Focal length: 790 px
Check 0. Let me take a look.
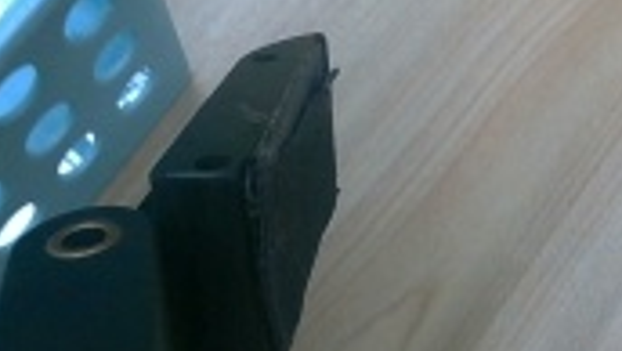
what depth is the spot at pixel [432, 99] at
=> About 0.167 m
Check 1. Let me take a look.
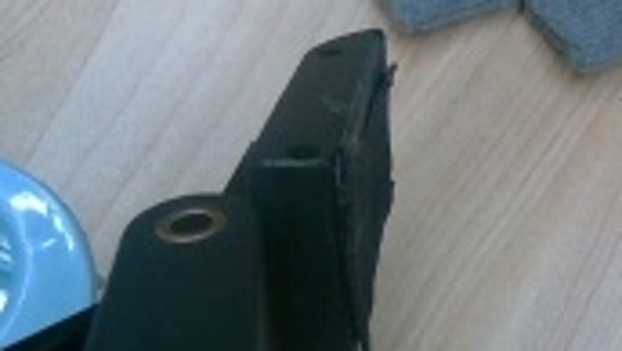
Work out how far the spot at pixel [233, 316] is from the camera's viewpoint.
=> About 0.068 m
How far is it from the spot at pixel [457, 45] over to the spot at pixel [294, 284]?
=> About 0.131 m
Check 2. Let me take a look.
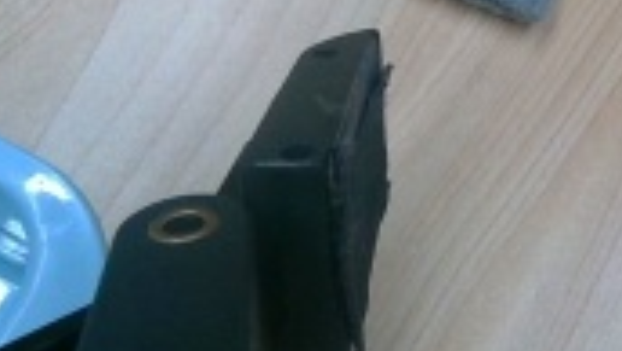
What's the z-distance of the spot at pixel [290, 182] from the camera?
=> About 0.082 m
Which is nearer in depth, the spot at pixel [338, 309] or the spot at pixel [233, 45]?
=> The spot at pixel [338, 309]
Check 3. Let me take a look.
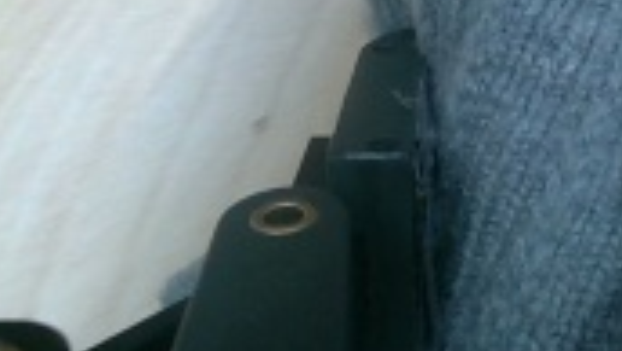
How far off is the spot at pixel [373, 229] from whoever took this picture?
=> About 0.077 m
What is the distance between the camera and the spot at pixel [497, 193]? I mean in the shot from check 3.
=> About 0.078 m
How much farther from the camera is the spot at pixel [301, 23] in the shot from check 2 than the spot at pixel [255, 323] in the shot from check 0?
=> 0.122 m
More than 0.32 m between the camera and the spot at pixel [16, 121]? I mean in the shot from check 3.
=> No
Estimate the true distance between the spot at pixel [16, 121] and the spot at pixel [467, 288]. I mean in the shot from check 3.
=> About 0.137 m
